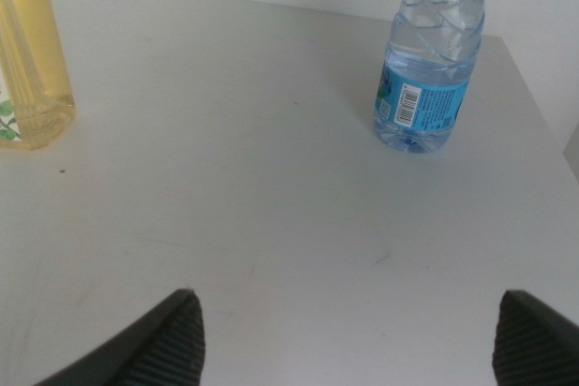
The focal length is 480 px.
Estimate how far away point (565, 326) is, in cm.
9.5
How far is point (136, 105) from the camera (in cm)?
39.0
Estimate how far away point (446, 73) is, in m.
0.343
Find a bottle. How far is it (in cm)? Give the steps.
Location: (432, 47)
Edges: (384, 63), (468, 81)
Size in pixels = √((468 - 384)² + (81 - 63)²) = 86 px
True size ≈ 6.2 cm
Distance = focal length · true size / size in pixels = 480 · 6.2 / 86 = 34.6 cm
